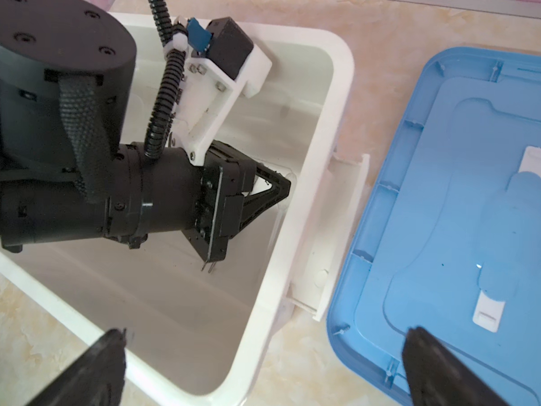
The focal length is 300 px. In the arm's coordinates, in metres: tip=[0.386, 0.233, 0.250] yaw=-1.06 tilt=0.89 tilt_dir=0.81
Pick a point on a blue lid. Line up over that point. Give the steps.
Blue lid: at (523, 244)
Spot straight below the gripper: (340, 312)
Gap right in the image ≈ 0.165 m
Gap up in the image ≈ 0.052 m
Image right, in the arm's axes = (cos(yaw), sin(yaw)) = (cos(-1.06), sin(-1.06)) = (0.489, -0.872)
Image up, in the arm's axes = (-sin(yaw), cos(yaw)) = (0.872, 0.489)
Move = gap right × image right + gap up × image up = 0.165 × (0.489, -0.872) + 0.052 × (0.872, 0.489) = (0.126, -0.118) m
Target = tip + move = (0.386, 0.233) + (0.126, -0.118) = (0.512, 0.115) m
Length of the move = √(0.126² + (-0.118)²) = 0.173 m
Lined up to begin with (within 0.02 m)? 0.173 ≥ 0.02, so no
